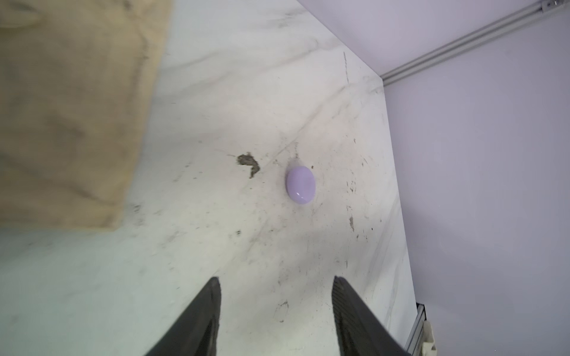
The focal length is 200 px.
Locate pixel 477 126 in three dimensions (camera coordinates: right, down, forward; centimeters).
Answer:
(55.2, -12.7, 55.9)

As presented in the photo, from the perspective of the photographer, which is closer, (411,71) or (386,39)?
(386,39)

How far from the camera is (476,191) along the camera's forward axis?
56.3cm

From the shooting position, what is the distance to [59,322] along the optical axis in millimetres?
120

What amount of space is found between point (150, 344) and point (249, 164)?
0.166m

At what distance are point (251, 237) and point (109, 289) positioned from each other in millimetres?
122

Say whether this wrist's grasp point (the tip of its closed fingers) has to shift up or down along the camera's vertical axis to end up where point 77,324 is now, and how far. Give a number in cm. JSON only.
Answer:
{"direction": "down", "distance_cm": 3.6}

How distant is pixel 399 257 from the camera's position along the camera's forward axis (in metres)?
0.563

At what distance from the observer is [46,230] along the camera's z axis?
0.121 meters

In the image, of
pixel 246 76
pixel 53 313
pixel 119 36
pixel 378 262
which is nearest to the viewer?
pixel 53 313

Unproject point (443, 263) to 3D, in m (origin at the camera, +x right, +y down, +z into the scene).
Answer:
(0.507, 0.255, 0.621)

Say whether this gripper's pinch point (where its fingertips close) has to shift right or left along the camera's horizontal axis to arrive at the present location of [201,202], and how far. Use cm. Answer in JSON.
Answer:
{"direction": "left", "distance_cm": 7.3}

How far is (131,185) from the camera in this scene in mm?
154

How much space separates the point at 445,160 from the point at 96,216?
0.789m

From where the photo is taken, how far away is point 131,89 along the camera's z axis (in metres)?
0.156

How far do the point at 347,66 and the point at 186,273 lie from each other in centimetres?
50.1

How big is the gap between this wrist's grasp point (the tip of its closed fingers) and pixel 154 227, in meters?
0.120

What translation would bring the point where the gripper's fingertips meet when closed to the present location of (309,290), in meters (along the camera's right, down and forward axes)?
(0.043, 0.099, 0.186)

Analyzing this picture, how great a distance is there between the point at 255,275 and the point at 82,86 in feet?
0.690

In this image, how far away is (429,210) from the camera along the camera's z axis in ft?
2.101

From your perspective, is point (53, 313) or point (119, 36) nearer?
point (53, 313)

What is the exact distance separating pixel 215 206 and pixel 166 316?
89mm

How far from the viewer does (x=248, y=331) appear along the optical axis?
0.207 metres

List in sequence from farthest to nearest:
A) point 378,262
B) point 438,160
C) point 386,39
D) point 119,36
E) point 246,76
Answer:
point 438,160 → point 386,39 → point 378,262 → point 246,76 → point 119,36

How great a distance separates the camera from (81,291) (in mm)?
128

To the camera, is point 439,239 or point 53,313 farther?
point 439,239

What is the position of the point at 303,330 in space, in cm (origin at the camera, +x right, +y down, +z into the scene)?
(3.2, 18.9, 26.2)
